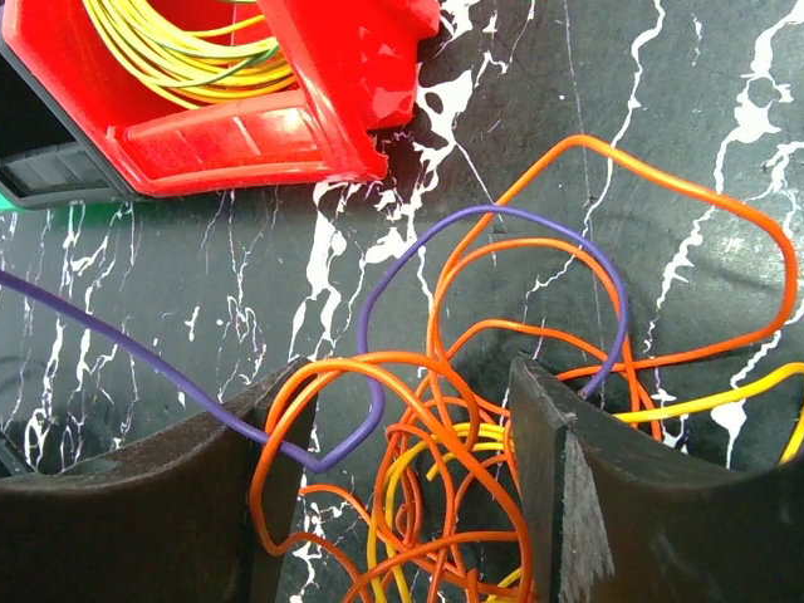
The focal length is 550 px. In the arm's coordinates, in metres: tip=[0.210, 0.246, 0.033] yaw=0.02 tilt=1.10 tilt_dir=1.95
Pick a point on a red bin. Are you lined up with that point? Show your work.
Red bin: pixel (287, 137)
Spot straight below the gripper: (442, 371)
Offset right in the image ≈ -0.031 m
Offset up in the image ≈ 0.068 m
Image right, in the arm's axes = (cos(yaw), sin(yaw)) = (cos(0.02), sin(0.02)) = (1.000, 0.020)
Image up, in the arm's axes = (-sin(yaw), cos(yaw)) = (-0.020, 1.000)
Move = offset right * image right + offset up * image up = -0.031 * (1.000, 0.020) + 0.068 * (-0.020, 1.000) = (-0.032, 0.067) m
New position = tip + move = (0.210, 0.246) + (-0.032, 0.067) = (0.178, 0.313) m
Length of the move = sqrt((-0.032)^2 + 0.067^2) = 0.074 m
Lined up (within 0.02 m)? 0.074 >= 0.02, so no
